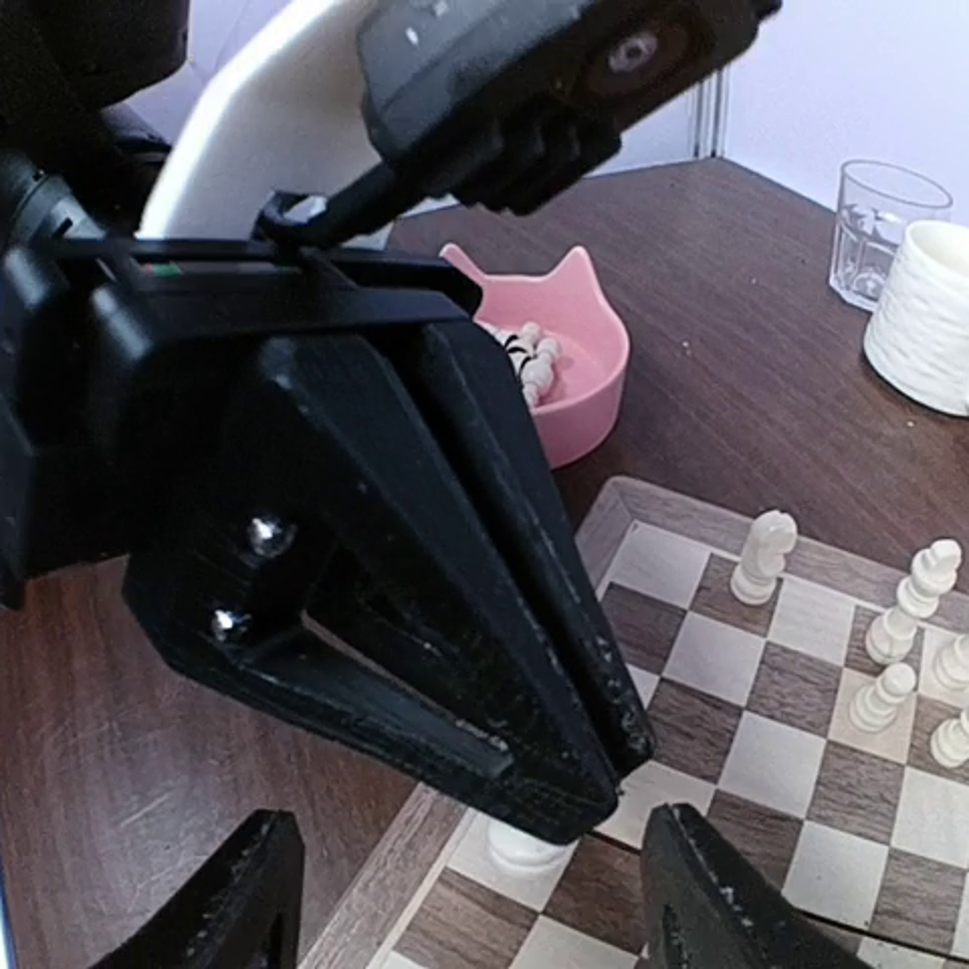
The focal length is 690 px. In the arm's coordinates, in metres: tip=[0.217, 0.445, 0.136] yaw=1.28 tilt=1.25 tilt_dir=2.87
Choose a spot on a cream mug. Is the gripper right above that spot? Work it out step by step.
Cream mug: pixel (951, 342)
Going straight down, the gripper lands at: (502, 944)
Offset right in the image ≈ 0.263 m
Offset up in the image ≈ 0.244 m
Image right, in the arm's axes = (cos(yaw), sin(yaw)) = (cos(1.28), sin(1.28)) = (0.287, 0.958)
Image up, in the arm's axes = (-sin(yaw), cos(yaw)) = (-0.958, 0.287)
Move = offset right × image right + offset up × image up = 0.263 × (0.287, 0.958) + 0.244 × (-0.958, 0.287) = (-0.158, 0.322) m
Target = tip + move = (0.217, 0.445) + (-0.158, 0.322) = (0.059, 0.767) m
Length of the move = √((-0.158)² + 0.322²) = 0.359 m
Lined up (within 0.02 m)? 0.359 ≥ 0.02, so no
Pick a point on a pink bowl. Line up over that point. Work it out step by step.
Pink bowl: pixel (566, 303)
Going straight down, the gripper lands at: (502, 944)
Offset right in the image ≈ 0.051 m
Offset up in the image ≈ 0.311 m
Image right, in the arm's axes = (cos(yaw), sin(yaw)) = (cos(1.28), sin(1.28)) = (0.287, 0.958)
Image up, in the arm's axes = (-sin(yaw), cos(yaw)) = (-0.958, 0.287)
Move = offset right × image right + offset up × image up = 0.051 × (0.287, 0.958) + 0.311 × (-0.958, 0.287) = (-0.283, 0.138) m
Target = tip + move = (0.217, 0.445) + (-0.283, 0.138) = (-0.066, 0.583) m
Length of the move = √((-0.283)² + 0.138²) = 0.315 m
Already lined up (within 0.02 m)? 0.315 ≥ 0.02, so no
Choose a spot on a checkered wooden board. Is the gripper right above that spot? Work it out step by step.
Checkered wooden board: pixel (925, 863)
Going straight down, the gripper lands at: (502, 944)
Offset right in the image ≈ 0.131 m
Offset up in the image ≈ 0.003 m
Image right, in the arm's axes = (cos(yaw), sin(yaw)) = (cos(1.28), sin(1.28)) = (0.287, 0.958)
Image up, in the arm's axes = (-sin(yaw), cos(yaw)) = (-0.958, 0.287)
Move = offset right × image right + offset up × image up = 0.131 × (0.287, 0.958) + 0.003 × (-0.958, 0.287) = (0.035, 0.126) m
Target = tip + move = (0.217, 0.445) + (0.035, 0.126) = (0.252, 0.571) m
Length of the move = √(0.035² + 0.126²) = 0.131 m
Lined up (within 0.02 m)? 0.131 ≥ 0.02, so no
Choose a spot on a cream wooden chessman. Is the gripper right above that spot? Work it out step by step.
Cream wooden chessman: pixel (933, 570)
Going straight down, the gripper lands at: (502, 944)
Offset right in the image ≈ 0.140 m
Offset up in the image ≈ 0.080 m
Image right, in the arm's axes = (cos(yaw), sin(yaw)) = (cos(1.28), sin(1.28)) = (0.287, 0.958)
Image up, in the arm's axes = (-sin(yaw), cos(yaw)) = (-0.958, 0.287)
Move = offset right × image right + offset up × image up = 0.140 × (0.287, 0.958) + 0.080 × (-0.958, 0.287) = (-0.036, 0.157) m
Target = tip + move = (0.217, 0.445) + (-0.036, 0.157) = (0.181, 0.602) m
Length of the move = √((-0.036)² + 0.157²) = 0.161 m
Lined up (within 0.02 m)? 0.161 ≥ 0.02, so no
